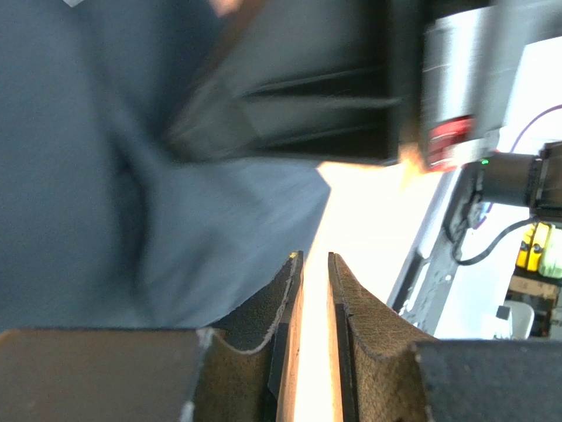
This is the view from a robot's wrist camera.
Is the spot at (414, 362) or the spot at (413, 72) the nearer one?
the spot at (414, 362)
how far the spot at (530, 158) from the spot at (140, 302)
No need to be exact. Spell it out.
four hundred twenty millimetres
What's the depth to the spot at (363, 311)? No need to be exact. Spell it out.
eighty-seven millimetres
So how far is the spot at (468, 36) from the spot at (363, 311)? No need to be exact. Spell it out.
sixty-six millimetres
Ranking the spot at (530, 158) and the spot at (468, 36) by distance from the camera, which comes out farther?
the spot at (530, 158)
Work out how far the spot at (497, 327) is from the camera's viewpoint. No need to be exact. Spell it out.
seven hundred seventy-seven millimetres
